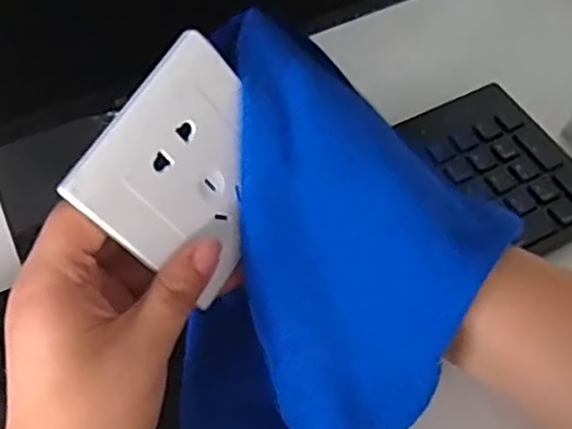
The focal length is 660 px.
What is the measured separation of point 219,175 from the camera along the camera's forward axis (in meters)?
0.290

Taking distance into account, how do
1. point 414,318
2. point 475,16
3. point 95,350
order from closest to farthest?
1. point 95,350
2. point 414,318
3. point 475,16

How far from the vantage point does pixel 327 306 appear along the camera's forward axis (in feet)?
0.961

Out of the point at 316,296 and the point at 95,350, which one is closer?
the point at 95,350

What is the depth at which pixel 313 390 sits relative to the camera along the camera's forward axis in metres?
0.297

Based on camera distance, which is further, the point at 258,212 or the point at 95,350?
the point at 258,212

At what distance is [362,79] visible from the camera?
630 mm

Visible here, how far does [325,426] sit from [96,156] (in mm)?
157

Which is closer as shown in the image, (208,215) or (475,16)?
(208,215)

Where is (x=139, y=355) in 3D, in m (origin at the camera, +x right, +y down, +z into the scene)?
(-0.056, 0.054, 0.250)

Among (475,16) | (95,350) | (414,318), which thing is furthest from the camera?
(475,16)

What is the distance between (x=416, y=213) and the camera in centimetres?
28.5

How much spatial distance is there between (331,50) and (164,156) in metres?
0.385

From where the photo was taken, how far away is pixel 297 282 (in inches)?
11.58

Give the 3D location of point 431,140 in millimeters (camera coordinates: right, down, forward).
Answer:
(97, -49, 445)

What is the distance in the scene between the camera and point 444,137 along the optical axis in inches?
17.56

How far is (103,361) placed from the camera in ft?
0.793

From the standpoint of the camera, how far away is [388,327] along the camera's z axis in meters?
0.288

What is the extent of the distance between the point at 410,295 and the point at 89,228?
0.136m

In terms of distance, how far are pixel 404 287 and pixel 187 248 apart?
95 millimetres

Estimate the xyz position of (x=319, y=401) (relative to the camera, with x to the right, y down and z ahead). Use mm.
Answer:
(15, 85, 298)

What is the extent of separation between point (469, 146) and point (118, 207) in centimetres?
26.3

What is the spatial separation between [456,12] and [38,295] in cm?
47.3
